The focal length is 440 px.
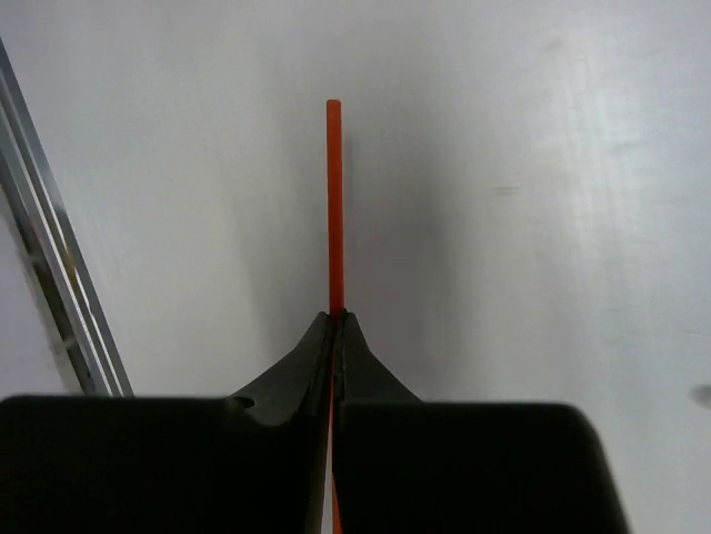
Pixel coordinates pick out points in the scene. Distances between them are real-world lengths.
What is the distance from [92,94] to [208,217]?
0.238 feet

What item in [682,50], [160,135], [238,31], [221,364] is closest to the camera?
[682,50]

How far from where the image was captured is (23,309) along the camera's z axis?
0.23 meters

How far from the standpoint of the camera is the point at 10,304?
230mm

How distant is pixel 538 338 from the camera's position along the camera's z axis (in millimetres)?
162

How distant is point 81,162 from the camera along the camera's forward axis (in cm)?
19.5

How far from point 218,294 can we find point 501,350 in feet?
0.40

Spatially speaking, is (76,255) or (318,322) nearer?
(318,322)

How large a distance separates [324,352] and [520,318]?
3.48 inches

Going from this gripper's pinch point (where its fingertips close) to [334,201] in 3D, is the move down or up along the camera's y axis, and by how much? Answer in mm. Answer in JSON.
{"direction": "up", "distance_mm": 43}

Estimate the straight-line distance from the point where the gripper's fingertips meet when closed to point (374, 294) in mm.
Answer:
30

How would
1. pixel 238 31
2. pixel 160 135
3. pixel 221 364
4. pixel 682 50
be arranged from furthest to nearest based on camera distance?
pixel 221 364 → pixel 160 135 → pixel 238 31 → pixel 682 50

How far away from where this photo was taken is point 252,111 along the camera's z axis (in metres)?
0.17

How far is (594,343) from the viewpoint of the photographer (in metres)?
0.16

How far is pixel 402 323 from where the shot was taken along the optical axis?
0.17 metres

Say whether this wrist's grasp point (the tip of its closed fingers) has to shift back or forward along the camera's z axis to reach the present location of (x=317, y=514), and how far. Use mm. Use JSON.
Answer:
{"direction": "back", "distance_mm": 70}

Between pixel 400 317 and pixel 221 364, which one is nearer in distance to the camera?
pixel 400 317

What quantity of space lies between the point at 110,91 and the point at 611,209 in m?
0.20

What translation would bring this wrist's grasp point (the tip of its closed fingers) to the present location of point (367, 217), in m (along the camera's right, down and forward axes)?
(0.011, -0.038, 0.017)

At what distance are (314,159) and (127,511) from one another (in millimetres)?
149

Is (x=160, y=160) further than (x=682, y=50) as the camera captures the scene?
Yes

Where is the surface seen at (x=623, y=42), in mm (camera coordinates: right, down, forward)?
(81, -70, 130)

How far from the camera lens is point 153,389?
221 millimetres

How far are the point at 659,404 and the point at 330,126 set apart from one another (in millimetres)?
155

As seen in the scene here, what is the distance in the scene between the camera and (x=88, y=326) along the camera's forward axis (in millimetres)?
221

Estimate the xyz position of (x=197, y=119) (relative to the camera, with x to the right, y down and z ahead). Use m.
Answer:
(-0.064, -0.062, 0.174)

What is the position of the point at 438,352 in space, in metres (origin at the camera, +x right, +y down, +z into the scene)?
(0.033, 0.031, 0.174)
